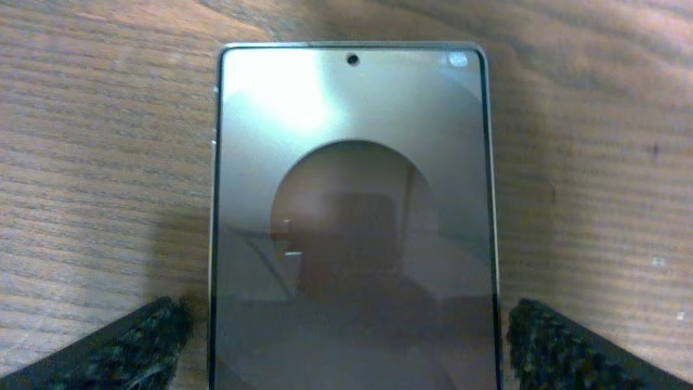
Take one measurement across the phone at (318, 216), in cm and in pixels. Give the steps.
Physical size ≈ 8.4 cm
Edges: (211, 216), (494, 216)
Size in pixels = 494 - 211 = 283 px
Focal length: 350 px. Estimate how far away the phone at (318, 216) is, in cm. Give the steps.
Depth = focal length · physical size / size in pixels = 350 · 8.4 / 283 = 10.4 cm
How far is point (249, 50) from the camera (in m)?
0.106
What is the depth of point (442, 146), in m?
0.107
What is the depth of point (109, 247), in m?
0.098
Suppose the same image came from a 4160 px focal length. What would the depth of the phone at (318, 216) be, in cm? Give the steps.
Depth = focal length · physical size / size in pixels = 4160 · 8.4 / 283 = 123.5 cm
